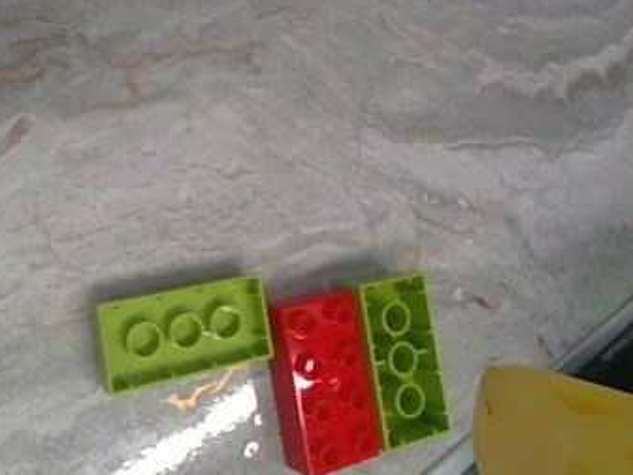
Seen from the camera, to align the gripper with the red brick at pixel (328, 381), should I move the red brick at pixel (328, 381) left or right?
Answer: left
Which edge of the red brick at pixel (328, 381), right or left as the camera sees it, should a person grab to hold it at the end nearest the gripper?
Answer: left
